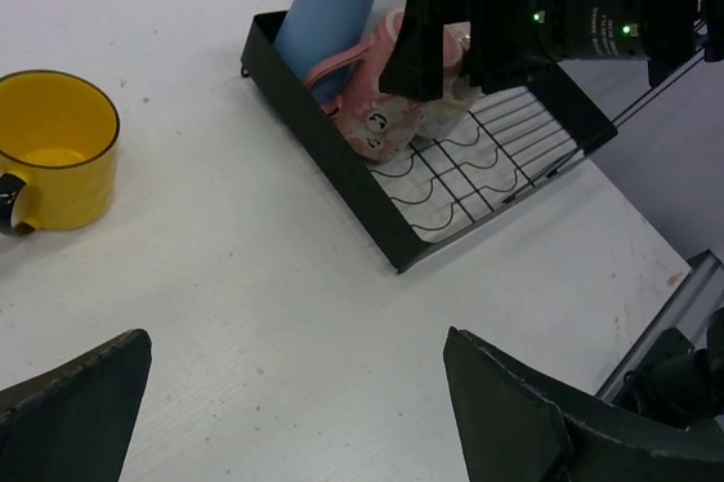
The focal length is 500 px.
To approach the yellow mug at (47, 124) from its side facing toward the gripper, should you come in from the right or left, in the camera's view? Answer in JSON.

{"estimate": "right"}

Which side of the blue cup at (330, 9), left or right in the image, would need padding to protect it from a sideways knock against the yellow mug at (47, 124)? Answer in JSON.

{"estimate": "left"}

